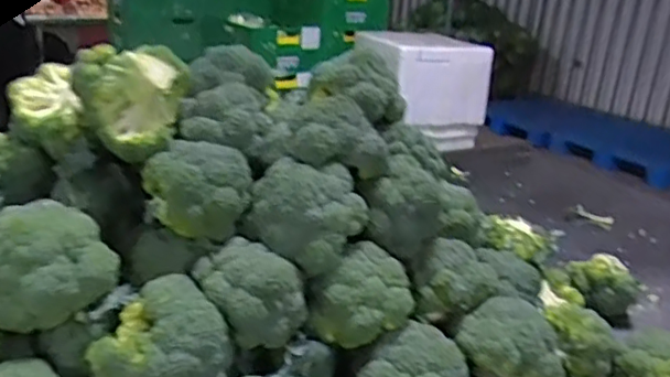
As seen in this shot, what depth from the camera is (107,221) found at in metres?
0.78

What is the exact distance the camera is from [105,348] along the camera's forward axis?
1.902ft

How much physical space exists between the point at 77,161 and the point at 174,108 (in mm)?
125

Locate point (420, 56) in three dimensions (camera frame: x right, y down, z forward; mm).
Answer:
(356, -549, 2691)

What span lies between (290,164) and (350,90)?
0.18 metres

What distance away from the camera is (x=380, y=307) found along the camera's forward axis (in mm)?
696

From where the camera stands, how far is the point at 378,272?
2.337 ft

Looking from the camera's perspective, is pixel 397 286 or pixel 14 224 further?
pixel 397 286

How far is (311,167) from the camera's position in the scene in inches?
27.87

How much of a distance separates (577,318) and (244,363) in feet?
1.67

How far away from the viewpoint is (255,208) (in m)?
0.69

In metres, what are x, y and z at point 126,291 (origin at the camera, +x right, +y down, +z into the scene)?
(-0.211, 0.104, 0.651)

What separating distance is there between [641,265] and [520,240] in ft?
2.18

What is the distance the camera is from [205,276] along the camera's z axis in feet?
2.18

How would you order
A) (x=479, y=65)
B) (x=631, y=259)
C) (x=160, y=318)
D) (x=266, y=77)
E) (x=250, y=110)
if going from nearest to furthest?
1. (x=160, y=318)
2. (x=250, y=110)
3. (x=266, y=77)
4. (x=631, y=259)
5. (x=479, y=65)

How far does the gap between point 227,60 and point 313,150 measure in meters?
0.22

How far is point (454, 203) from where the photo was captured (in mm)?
849

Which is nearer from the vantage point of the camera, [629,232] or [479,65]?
[629,232]

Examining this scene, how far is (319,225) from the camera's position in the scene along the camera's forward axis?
677 mm

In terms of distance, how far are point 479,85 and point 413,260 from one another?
2167 mm

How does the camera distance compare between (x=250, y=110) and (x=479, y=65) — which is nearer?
(x=250, y=110)

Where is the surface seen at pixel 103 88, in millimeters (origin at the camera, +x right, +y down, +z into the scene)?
(-245, -105, 680)

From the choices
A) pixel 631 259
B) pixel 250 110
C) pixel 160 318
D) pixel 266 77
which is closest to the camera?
pixel 160 318
